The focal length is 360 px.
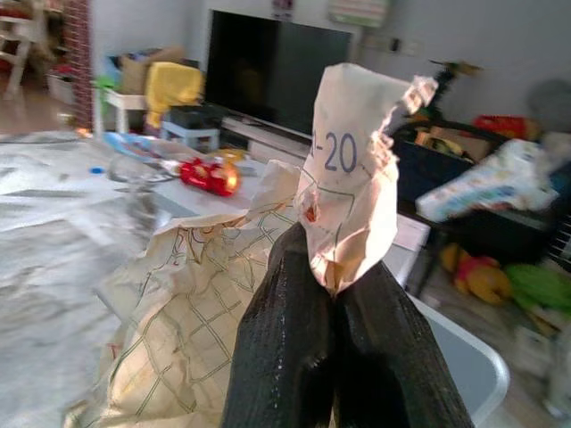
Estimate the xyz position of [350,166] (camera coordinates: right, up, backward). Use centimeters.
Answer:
(1.2, 0.8, -6.6)

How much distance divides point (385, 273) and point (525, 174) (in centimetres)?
135.5

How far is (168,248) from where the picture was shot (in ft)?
0.445

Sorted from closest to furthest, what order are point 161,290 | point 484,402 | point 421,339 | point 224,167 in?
point 421,339
point 161,290
point 484,402
point 224,167

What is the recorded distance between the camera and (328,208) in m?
0.069

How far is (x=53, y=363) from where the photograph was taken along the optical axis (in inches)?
38.89

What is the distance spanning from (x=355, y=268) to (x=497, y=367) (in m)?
0.473

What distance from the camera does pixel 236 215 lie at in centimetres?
12.7

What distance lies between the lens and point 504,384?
428mm

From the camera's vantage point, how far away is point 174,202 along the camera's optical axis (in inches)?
39.25

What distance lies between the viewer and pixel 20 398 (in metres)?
0.903

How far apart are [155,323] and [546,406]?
146.5cm

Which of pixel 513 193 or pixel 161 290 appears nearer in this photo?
pixel 161 290

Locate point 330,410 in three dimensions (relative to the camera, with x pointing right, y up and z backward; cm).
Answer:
(0.8, -3.4, -6.2)

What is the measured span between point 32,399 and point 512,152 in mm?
1618

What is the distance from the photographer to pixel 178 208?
0.991 m

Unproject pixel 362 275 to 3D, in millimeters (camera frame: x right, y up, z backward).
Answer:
(14, -12, -66)

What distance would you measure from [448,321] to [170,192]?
805 millimetres

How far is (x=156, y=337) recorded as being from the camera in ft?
0.359

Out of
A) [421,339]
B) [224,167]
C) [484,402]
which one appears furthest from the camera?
[224,167]

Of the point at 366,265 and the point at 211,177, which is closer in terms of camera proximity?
the point at 366,265

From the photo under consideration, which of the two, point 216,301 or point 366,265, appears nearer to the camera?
point 366,265
